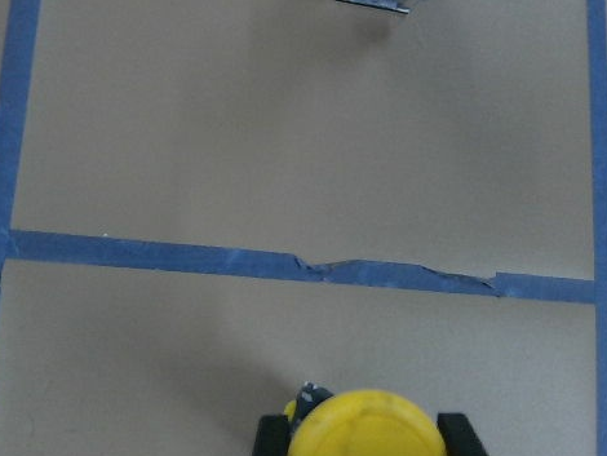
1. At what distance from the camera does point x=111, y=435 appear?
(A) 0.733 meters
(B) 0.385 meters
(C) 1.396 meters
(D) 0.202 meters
(D) 0.202 meters
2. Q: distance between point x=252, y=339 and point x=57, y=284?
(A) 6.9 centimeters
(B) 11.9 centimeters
(A) 6.9 centimeters
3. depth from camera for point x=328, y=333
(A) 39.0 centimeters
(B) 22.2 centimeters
(B) 22.2 centimeters
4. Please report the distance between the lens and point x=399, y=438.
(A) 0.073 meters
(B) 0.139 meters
(B) 0.139 meters
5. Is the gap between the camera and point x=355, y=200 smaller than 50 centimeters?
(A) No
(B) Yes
(B) Yes
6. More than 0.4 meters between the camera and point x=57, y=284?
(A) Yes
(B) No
(B) No
